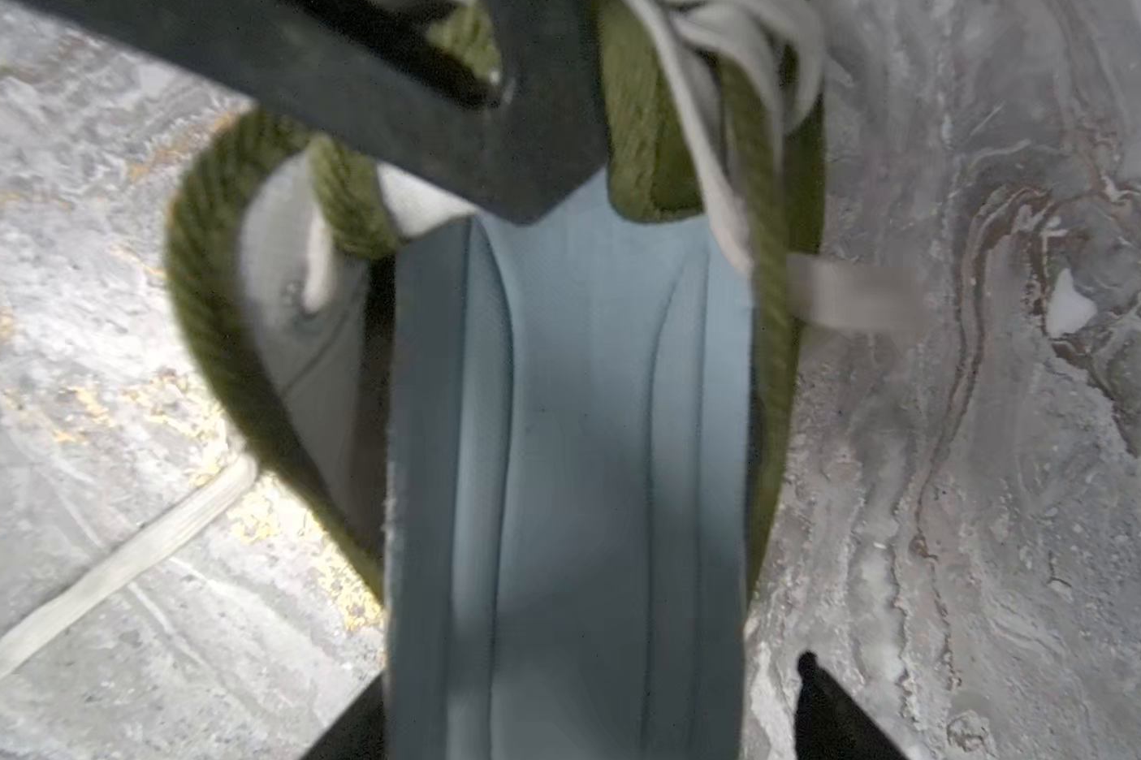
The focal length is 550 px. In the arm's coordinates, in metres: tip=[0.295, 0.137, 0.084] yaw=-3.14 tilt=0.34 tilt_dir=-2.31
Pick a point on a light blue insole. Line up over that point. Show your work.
Light blue insole: pixel (633, 347)
Going straight down, the gripper lands at: (552, 511)
Error right in the picture: about 0.006 m
Error up in the picture: about 0.057 m
Picture right, in the arm's axes = (cos(yaw), sin(yaw)) = (cos(-3.14), sin(-3.14)) = (-1.000, -0.002)
Picture up, in the arm's axes = (-sin(yaw), cos(yaw)) = (0.002, -1.000)
Move = error right * picture right + error up * picture up = 0.006 * (-1.000, -0.002) + 0.057 * (0.002, -1.000) = (-0.006, -0.057) m
Goal = tip + move = (0.295, 0.137) + (-0.006, -0.057) = (0.289, 0.080) m
Distance to move = sqrt((-0.006)^2 + (-0.057)^2) = 0.057 m
Lined up before the move (within 0.02 m)? 0.057 >= 0.02, so no
